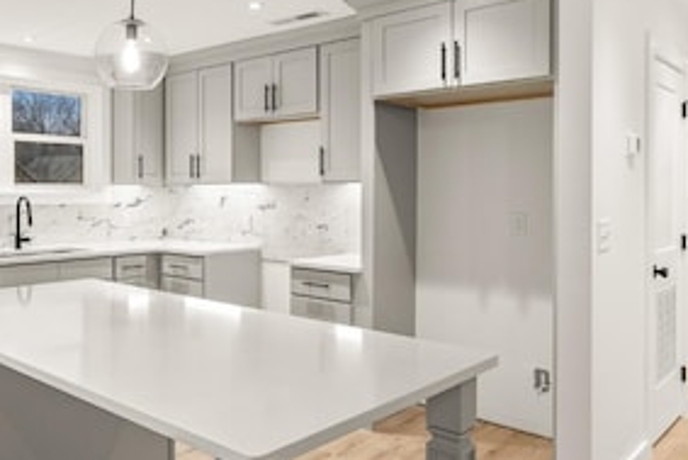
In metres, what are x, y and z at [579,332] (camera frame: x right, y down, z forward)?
(0.92, 0.41, 3.22)

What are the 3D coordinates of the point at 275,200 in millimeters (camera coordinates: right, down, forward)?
(-556, -226, 5506)

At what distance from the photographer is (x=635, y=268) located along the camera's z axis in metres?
3.75

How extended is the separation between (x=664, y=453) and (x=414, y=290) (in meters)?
1.48

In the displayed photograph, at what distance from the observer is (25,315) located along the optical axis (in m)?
2.36

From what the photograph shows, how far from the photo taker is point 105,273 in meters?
4.82

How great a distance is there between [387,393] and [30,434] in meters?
1.37

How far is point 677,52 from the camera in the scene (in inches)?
176

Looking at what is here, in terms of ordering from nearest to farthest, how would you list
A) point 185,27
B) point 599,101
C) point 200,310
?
point 200,310 < point 599,101 < point 185,27

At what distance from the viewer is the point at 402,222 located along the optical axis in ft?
14.5

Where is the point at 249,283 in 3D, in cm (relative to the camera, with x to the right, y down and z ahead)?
(-75, 40, 538)

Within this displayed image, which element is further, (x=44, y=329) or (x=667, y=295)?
(x=667, y=295)

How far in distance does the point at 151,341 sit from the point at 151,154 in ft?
12.1

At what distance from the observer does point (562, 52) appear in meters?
3.21

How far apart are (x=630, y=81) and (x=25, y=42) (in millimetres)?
3737

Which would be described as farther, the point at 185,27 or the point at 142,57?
the point at 185,27

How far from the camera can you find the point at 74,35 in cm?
456

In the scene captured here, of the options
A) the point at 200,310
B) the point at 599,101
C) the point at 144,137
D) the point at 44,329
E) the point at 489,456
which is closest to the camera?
the point at 44,329

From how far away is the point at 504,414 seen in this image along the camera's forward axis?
4346 millimetres

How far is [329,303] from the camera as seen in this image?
14.2ft

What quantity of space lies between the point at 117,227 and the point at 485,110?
2971mm

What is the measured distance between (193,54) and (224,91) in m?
0.47
